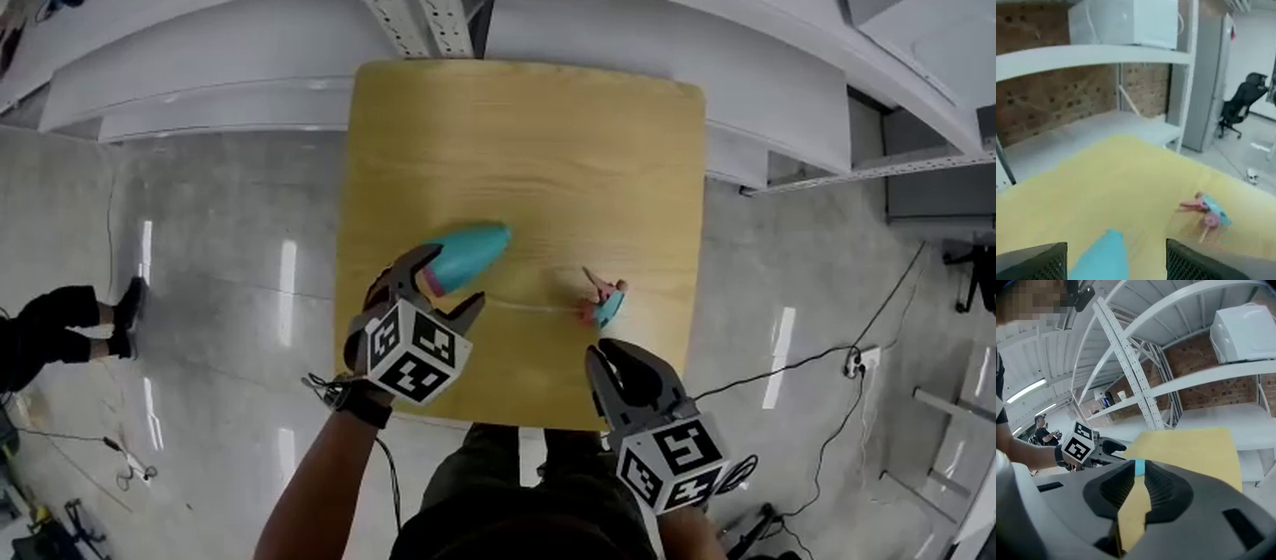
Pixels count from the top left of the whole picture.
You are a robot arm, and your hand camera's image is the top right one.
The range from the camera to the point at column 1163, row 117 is 2.081 m.
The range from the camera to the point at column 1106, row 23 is 0.542 m.
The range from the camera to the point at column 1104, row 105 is 1.287 m.
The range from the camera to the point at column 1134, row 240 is 0.223 m.
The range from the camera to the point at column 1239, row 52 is 3.401 m.
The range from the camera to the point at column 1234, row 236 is 0.228 m.
